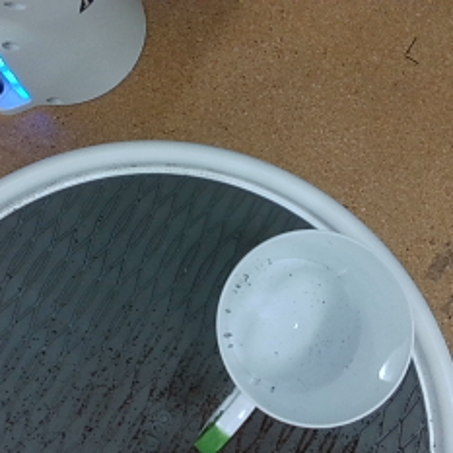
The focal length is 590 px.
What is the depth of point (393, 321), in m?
0.236
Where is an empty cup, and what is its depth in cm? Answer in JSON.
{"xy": [313, 327], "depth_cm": 28.7}
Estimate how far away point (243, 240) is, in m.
0.309
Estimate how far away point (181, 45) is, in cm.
52.2
